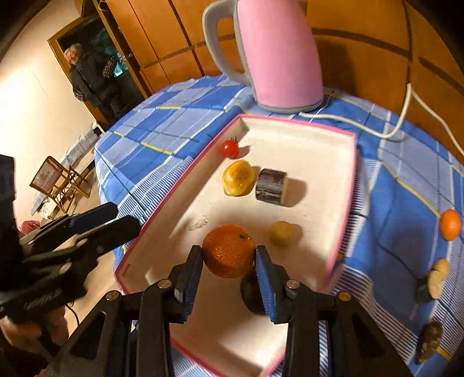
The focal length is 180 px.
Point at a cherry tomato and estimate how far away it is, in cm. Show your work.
Location: (229, 149)
Endpoints: (221, 147), (239, 149)
Apparent span = √((239 - 221)² + (149 - 147)²) = 18 px
Physical span ≈ 2.4 cm
Depth = focal length × physical span / apparent span = 180 × 2.4 / 18 = 24.0 cm
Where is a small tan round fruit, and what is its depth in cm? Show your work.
Location: (281, 232)
Endpoints: (269, 233), (293, 233)
Apparent span = 293 - 269 = 24 px
Physical span ≈ 2.1 cm
Depth = focal length × physical span / apparent span = 180 × 2.1 / 24 = 15.8 cm
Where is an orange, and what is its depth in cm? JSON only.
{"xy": [228, 246], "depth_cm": 11.6}
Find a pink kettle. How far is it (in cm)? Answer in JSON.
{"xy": [282, 89], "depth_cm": 24.9}
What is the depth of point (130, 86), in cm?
234.9
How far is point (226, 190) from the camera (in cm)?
21.2
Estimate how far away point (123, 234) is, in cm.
11.1
